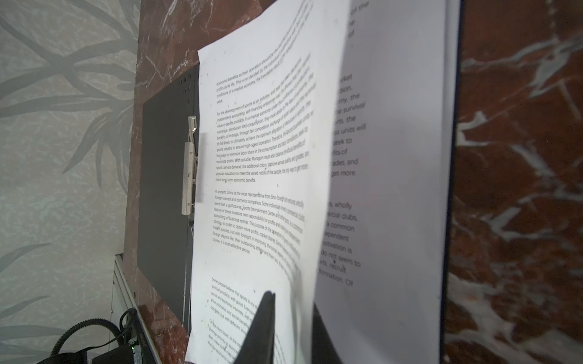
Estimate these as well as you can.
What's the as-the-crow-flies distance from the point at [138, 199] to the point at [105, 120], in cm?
roughly 25.2 centimeters
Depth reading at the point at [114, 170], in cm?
roughly 54.8 centimeters
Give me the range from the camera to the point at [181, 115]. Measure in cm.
roughly 28.4 centimeters
